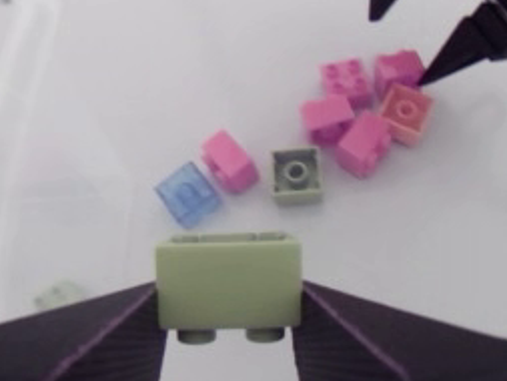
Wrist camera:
If a second camera were placed far out along the first camera's view direction, facing back at it, which object would it see as closer, the blue brick near (187, 191) or the green brick near (227, 273)?
A) the blue brick B) the green brick
-> A
If you moved straight from the lens to each object at the same pace, which trip, to the blue brick near (187, 191) or the green brick near (227, 273), would be quicker?
A) the blue brick B) the green brick
-> B
